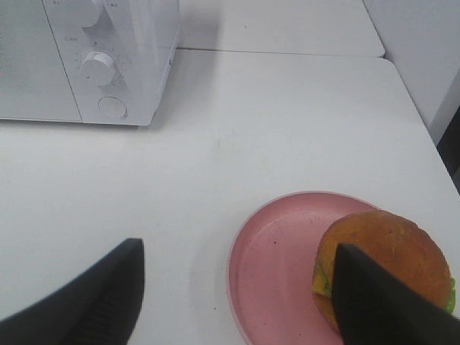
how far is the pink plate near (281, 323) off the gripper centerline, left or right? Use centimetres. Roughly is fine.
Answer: 4 centimetres right.
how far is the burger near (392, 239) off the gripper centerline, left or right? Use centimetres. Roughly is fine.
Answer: 12 centimetres right.
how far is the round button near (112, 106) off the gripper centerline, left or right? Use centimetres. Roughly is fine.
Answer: 16 centimetres left.
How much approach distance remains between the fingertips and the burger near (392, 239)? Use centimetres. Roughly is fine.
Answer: 15 centimetres.
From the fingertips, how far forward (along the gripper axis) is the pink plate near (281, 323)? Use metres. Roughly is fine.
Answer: 0.17 metres.
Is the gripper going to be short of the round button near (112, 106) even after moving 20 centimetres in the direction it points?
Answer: Yes.
